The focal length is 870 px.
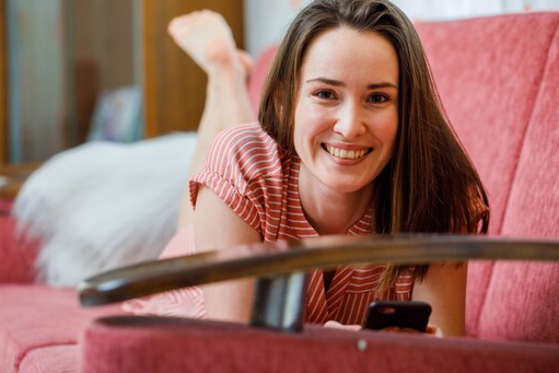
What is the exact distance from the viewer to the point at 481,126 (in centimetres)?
142

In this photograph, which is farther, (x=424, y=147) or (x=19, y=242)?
(x=19, y=242)

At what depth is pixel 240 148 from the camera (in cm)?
109

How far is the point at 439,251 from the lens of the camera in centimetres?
81

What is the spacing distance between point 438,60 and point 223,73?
0.42 meters

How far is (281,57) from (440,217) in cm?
28

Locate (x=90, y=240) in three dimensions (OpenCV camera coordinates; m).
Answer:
(-0.39, 0.11, 1.80)

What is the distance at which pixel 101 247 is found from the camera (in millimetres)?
1778

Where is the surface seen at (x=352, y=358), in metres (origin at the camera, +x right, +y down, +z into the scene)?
(0.06, 0.15, 0.76)

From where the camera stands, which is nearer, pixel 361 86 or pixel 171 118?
pixel 361 86

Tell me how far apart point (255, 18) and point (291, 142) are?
1859mm

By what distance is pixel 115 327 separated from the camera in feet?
2.44

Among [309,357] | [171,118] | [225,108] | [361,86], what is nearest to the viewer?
[309,357]

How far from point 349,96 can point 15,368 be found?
0.68 metres

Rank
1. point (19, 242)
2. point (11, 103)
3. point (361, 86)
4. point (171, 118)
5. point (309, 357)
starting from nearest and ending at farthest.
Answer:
point (309, 357)
point (361, 86)
point (19, 242)
point (171, 118)
point (11, 103)

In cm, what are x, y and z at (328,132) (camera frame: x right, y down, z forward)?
(6, -6, 100)

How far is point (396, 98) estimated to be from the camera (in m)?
1.00

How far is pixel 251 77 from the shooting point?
204cm

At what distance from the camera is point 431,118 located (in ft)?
3.38

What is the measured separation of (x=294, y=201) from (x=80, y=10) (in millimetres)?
2572

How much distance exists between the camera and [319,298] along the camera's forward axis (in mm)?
1103

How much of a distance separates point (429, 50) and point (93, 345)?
0.99 meters

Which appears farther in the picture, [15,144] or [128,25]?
[15,144]
